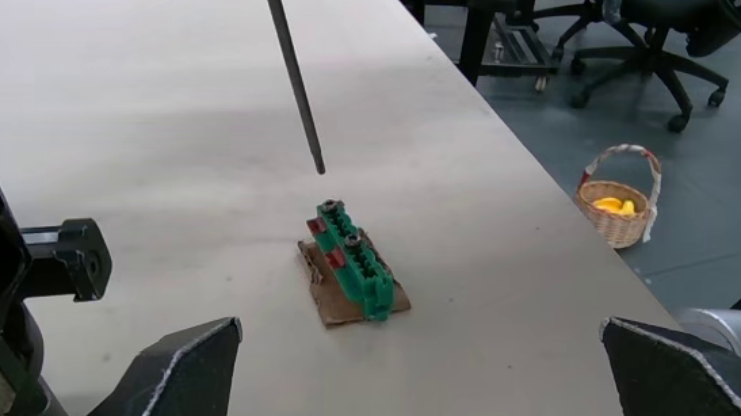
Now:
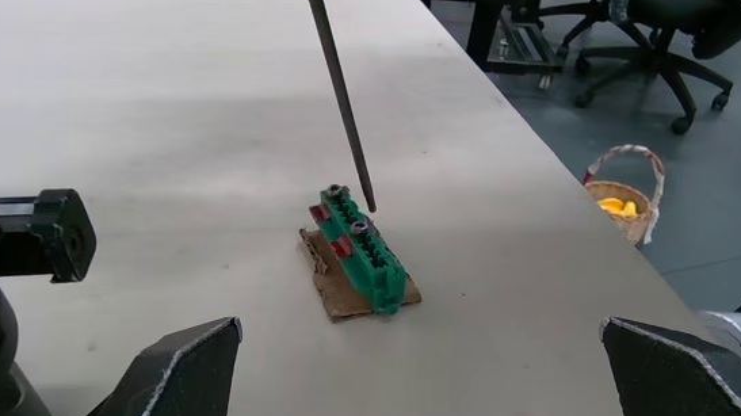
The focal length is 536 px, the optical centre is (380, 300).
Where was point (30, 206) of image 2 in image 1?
[54, 235]
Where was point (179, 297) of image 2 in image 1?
[185, 308]
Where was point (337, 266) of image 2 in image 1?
[332, 276]
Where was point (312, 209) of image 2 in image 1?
[309, 222]
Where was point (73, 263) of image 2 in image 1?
[93, 284]
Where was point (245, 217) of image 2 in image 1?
[245, 231]
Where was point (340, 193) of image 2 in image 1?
[335, 207]
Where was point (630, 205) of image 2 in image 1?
[628, 204]
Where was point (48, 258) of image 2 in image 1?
[71, 280]
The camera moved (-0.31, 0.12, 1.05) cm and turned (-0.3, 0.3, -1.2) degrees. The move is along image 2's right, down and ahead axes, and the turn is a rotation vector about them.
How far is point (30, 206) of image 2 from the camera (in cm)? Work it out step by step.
Same point in image 1: (54, 235)
Lens distortion: small
Without the rotation = (54, 235) rotated by (0.3, -0.3, 1.2) degrees = (51, 225)
Disparity in x = 51 - 30 = 21 px
Pixels from centre = 51 - 380 = -329 px
Depth = (focal length * move right - pixels from centre * move ahead) / disparity = (536 * (-0.31) - (-329) * 1.05) / 21 = (-166.16 - (-345.45)) / 21 = 179.29 / 21 = 8.5 cm
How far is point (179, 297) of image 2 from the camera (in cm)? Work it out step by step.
Same point in image 1: (185, 308)
Lens distortion: small
Without the rotation = (185, 308) rotated by (0.3, -0.3, 1.2) degrees = (182, 301)
Disparity in y = 301 - 297 = 4 px, too small to triangulate
Depth by eye ≈ 15.2 cm
